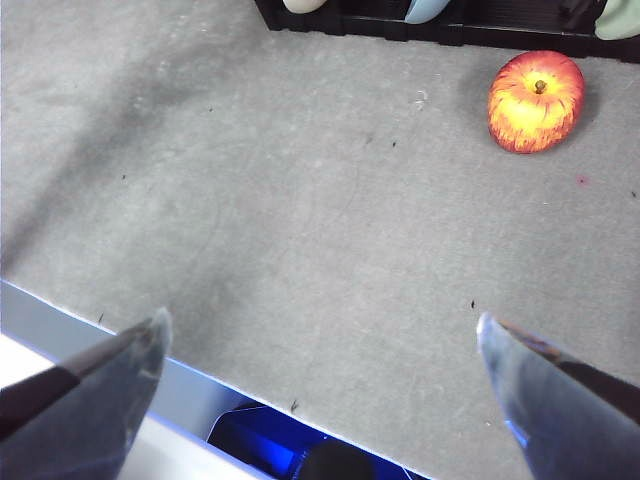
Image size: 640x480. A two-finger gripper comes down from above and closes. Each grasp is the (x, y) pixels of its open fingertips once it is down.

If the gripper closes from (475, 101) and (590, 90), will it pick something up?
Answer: Yes

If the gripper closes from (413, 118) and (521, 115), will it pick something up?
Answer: No

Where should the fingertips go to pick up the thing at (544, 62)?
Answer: [[475, 103], [595, 114]]

